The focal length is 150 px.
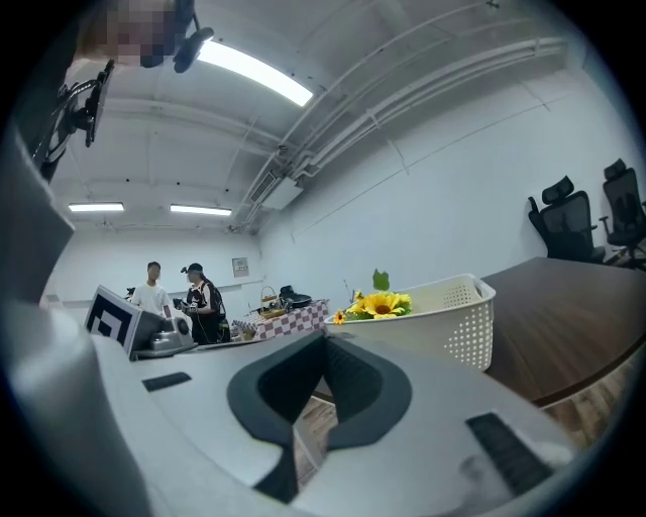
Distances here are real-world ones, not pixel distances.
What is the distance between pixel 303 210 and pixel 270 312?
7.332 feet

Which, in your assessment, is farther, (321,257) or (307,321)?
(321,257)

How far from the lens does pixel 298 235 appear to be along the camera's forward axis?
3.258 meters

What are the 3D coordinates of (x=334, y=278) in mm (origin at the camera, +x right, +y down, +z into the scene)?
(191, 396, 2628)

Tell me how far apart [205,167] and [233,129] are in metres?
0.909

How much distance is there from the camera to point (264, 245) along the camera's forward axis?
433.1 cm

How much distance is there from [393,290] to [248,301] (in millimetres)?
3747

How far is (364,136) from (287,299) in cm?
269.5

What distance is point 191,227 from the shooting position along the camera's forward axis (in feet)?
10.799

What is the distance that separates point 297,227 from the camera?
3.276 meters

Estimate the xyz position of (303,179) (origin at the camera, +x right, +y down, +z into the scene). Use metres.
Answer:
(-0.412, -1.548, 2.883)

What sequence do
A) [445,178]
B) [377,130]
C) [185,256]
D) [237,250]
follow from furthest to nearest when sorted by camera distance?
[237,250]
[185,256]
[377,130]
[445,178]

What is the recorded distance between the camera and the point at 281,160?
242.5 centimetres

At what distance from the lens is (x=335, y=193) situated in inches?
99.97

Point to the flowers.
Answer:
(380,302)

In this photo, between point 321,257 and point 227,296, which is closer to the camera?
point 321,257

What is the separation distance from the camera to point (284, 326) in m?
1.400

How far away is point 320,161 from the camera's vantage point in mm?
2135
